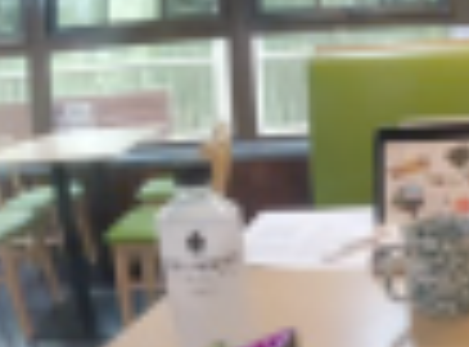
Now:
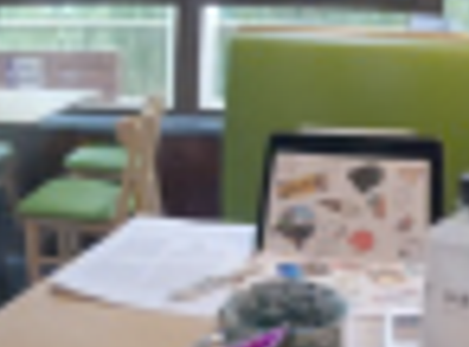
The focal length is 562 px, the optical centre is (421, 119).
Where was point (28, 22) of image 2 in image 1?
[84, 67]
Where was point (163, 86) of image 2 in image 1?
[218, 118]
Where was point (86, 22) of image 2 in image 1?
[139, 62]
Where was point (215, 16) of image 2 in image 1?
[262, 47]
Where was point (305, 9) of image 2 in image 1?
[349, 32]
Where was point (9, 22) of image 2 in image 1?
[65, 68]
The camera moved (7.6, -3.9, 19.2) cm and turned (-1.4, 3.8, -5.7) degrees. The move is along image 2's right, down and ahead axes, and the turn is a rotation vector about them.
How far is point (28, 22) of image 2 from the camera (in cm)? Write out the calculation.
Same point in image 1: (84, 67)
Lens distortion: too large to triangulate
Depth ≈ 272.6 cm
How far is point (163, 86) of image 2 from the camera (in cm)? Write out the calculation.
Same point in image 1: (218, 118)
Lens distortion: too large to triangulate
Depth ≈ 303.4 cm
